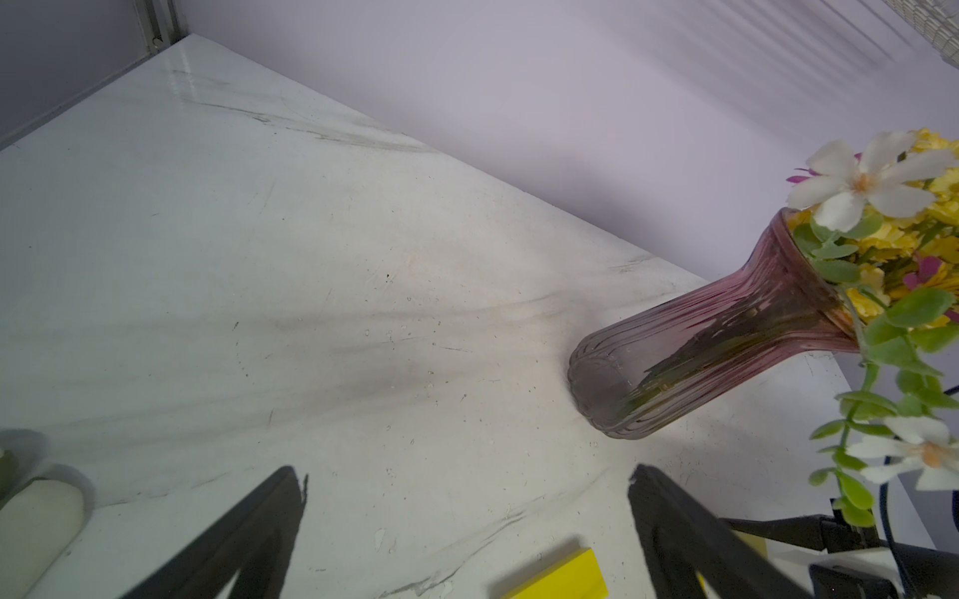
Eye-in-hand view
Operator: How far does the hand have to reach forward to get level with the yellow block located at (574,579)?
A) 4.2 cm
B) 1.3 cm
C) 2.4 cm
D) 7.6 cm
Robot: D
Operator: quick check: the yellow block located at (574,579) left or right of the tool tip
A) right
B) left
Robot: A
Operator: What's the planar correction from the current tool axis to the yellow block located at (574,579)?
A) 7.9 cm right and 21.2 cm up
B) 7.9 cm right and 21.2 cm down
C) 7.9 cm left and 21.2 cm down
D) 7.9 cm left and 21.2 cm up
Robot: B
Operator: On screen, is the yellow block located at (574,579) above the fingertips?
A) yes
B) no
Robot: B
